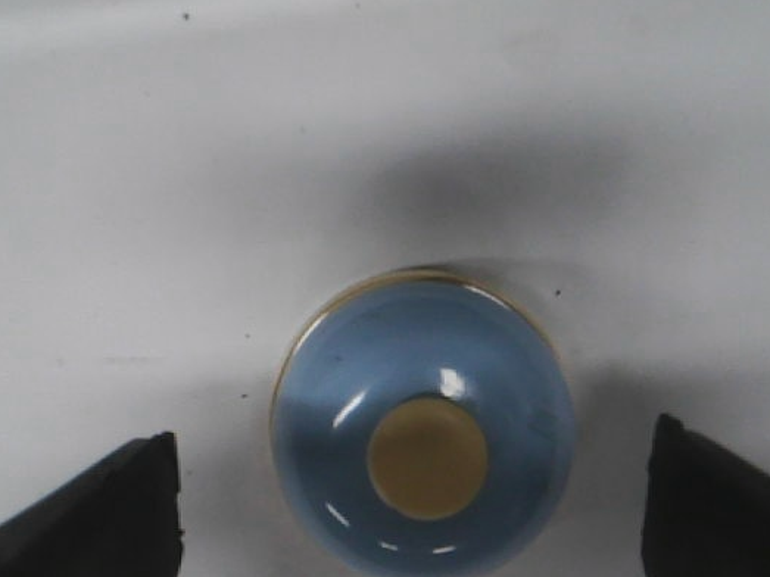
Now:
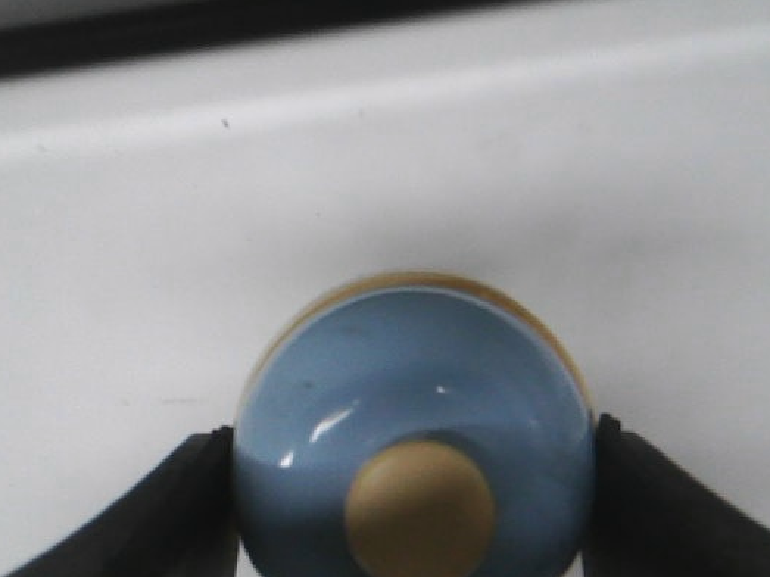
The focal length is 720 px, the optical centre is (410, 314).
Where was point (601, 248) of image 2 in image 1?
[674, 161]
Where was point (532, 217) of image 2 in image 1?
[584, 119]
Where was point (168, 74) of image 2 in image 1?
out of view
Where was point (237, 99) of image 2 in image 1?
out of view
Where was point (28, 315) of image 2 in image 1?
out of view
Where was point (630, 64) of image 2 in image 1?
out of view
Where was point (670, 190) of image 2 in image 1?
[769, 85]
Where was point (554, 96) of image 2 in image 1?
out of view
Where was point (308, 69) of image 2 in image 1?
out of view
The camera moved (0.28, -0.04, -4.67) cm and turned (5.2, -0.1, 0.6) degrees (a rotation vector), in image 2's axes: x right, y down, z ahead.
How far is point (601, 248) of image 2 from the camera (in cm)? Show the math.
Match in image 1: (674, 161)
Lens distortion: small
With the camera's turn undone = (674, 161) rotated by (-5.2, 0.1, -0.6) degrees = (670, 225)
Shift in x = 670 − 601 = 69 px
Pixels from centre = 670 − 410 = 260 px
Depth = (focal length × move right − pixels from centre × move ahead) / shift = (720 × 0.28 − 260 × (-4.67)) / 69 = (201.6 − (-1214.2)) / 69 = 1415.8 / 69 = 20.5 cm
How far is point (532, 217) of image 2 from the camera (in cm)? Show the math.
Match in image 1: (584, 119)
Lens distortion: small
With the camera's turn undone = (584, 119) rotated by (-5.2, 0.1, -0.6) degrees = (580, 186)
Shift in x = 580 − 532 = 48 px
Pixels from centre = 580 − 410 = 170 px
Depth = (focal length × move right − pixels from centre × move ahead) / shift = (720 × 0.28 − 170 × (-4.67)) / 48 = (201.6 − (-793.9)) / 48 = 995.5 / 48 = 20.7 cm
